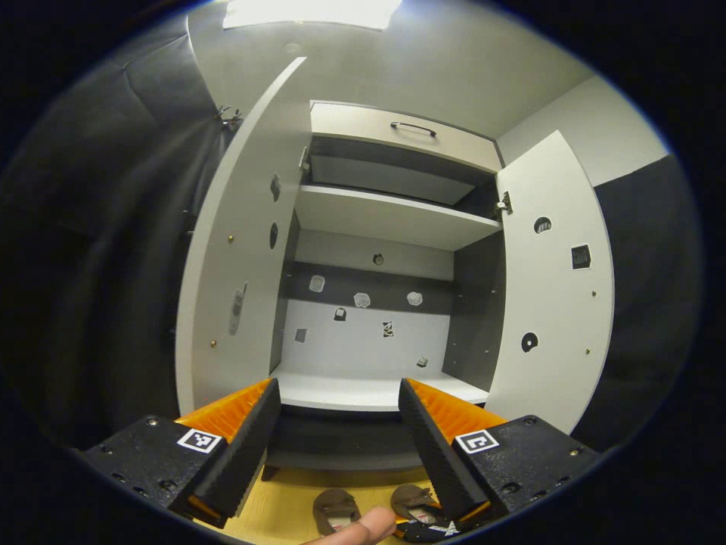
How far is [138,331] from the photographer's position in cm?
40.7

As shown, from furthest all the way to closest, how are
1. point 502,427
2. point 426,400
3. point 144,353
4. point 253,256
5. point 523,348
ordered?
point 144,353, point 523,348, point 253,256, point 426,400, point 502,427

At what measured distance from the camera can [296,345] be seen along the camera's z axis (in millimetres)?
605

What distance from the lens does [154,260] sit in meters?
0.483

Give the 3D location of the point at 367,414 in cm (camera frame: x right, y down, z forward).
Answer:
(2.2, 46.9, 59.5)

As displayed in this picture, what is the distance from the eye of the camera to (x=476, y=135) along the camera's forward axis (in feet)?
1.713

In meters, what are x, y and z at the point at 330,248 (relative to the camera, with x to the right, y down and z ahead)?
(-0.090, -0.074, 0.655)

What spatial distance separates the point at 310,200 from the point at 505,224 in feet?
1.424

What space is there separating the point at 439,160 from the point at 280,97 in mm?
417

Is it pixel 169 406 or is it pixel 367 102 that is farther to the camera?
pixel 367 102

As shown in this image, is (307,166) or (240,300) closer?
(240,300)

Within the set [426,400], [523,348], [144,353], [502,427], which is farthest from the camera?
[144,353]

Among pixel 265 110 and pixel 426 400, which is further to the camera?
pixel 265 110

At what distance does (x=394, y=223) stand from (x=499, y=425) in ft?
1.744

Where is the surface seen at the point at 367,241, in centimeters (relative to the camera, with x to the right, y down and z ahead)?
(1.5, -9.8, 67.4)

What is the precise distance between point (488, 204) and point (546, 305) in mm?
332

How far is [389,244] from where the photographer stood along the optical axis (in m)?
0.683

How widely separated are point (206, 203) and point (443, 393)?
20.4 cm

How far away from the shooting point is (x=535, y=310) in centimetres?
35.0

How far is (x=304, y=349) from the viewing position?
607 millimetres

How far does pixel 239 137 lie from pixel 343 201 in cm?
32.9

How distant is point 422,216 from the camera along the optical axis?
50.4 centimetres

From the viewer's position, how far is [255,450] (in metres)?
0.079
